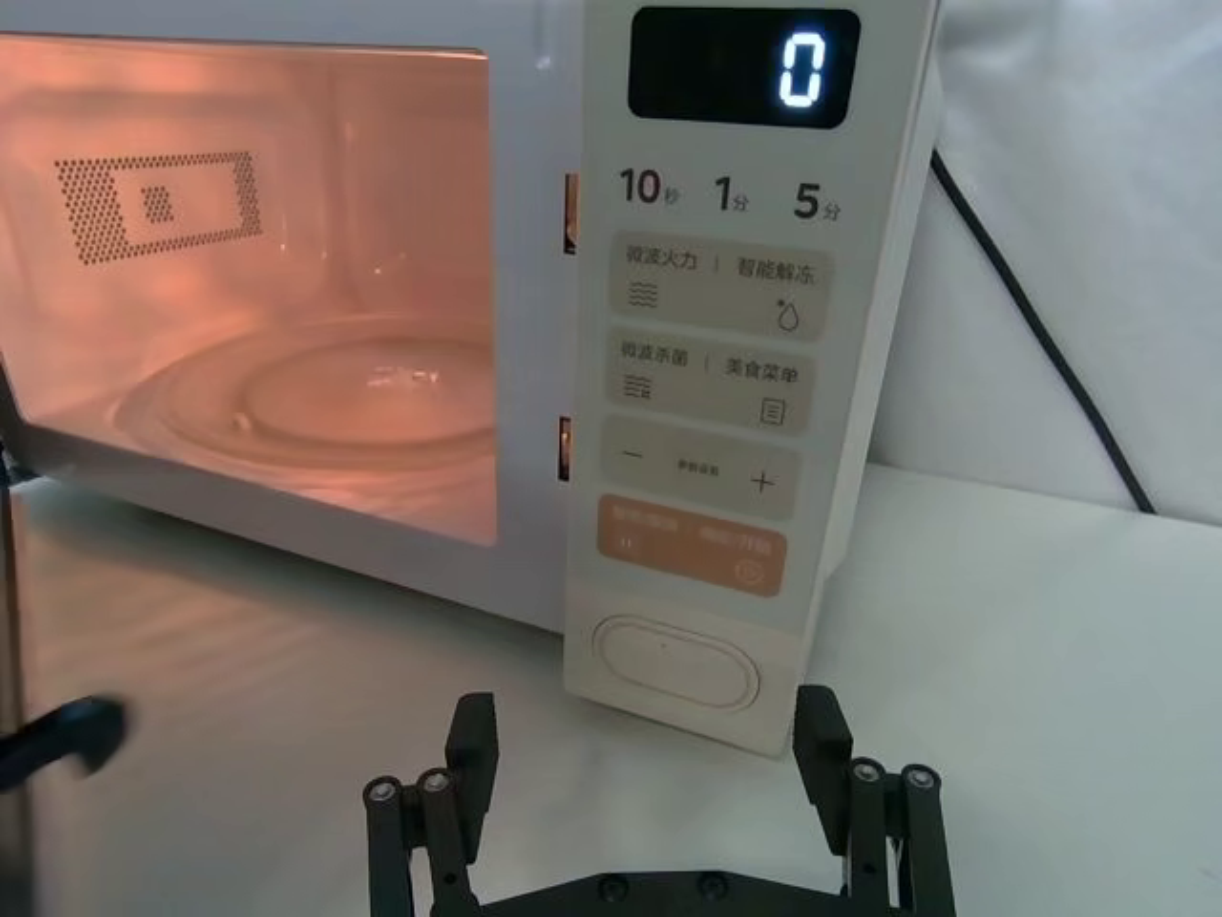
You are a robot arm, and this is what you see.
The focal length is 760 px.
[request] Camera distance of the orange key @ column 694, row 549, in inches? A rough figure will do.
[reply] Approximately 9 in.
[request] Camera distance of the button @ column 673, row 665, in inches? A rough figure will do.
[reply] Approximately 10 in.
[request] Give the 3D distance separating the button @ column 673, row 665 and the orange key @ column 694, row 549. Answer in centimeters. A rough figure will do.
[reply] Roughly 5 cm in a straight line.
